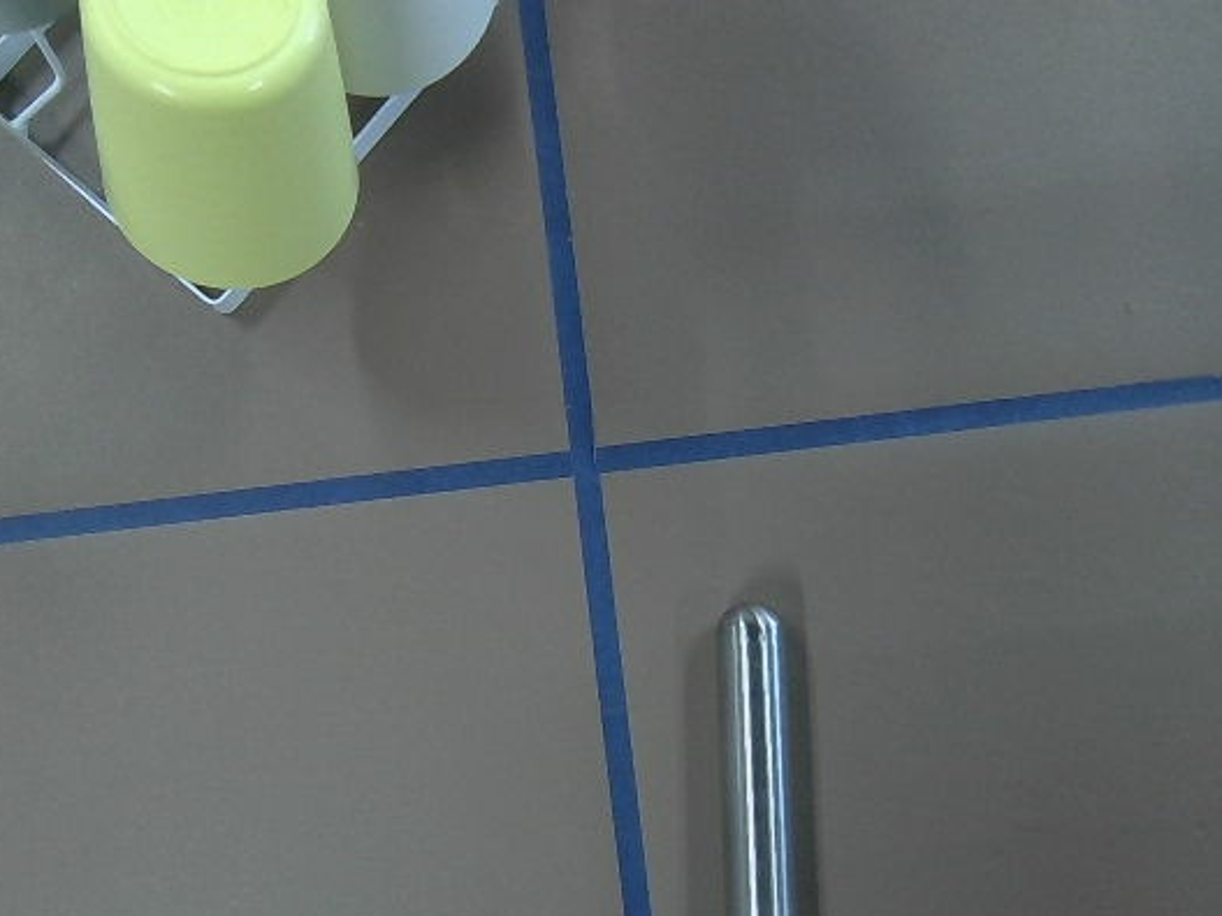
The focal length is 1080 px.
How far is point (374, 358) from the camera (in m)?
0.408
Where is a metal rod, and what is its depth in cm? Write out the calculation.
Location: (750, 638)
Opposite edges: (728, 859), (791, 857)
Apparent size = √((791 − 728)² + (859 − 857)²) = 63 px
Physical size ≈ 2.2 cm
Depth = focal length × physical size ÷ apparent size = 1080 × 2.2 ÷ 63 = 37.7 cm
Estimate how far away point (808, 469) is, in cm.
40.0
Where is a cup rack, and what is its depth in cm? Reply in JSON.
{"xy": [35, 52], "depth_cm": 41.2}
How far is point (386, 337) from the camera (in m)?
0.408
